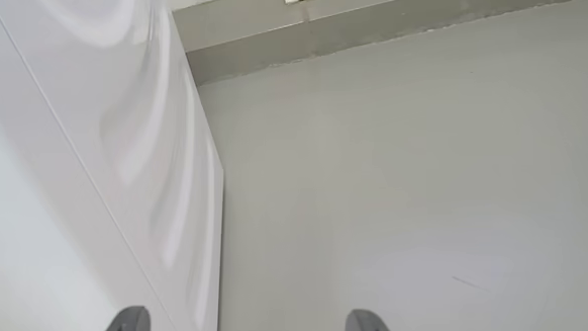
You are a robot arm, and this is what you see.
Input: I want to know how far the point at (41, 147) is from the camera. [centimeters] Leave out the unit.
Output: 24.7
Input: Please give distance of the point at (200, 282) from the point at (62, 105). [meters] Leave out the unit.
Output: 0.260
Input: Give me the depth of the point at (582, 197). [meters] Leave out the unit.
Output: 0.585
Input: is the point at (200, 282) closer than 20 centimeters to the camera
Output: No.
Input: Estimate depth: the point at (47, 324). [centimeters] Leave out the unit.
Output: 30.0
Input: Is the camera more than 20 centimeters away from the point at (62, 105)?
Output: Yes.
